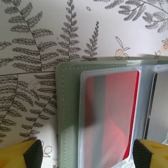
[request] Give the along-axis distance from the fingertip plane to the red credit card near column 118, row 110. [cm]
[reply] 3.4 centimeters along the approach axis.
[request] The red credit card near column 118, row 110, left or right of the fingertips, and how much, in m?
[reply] I'd say 0.025 meters to the right.
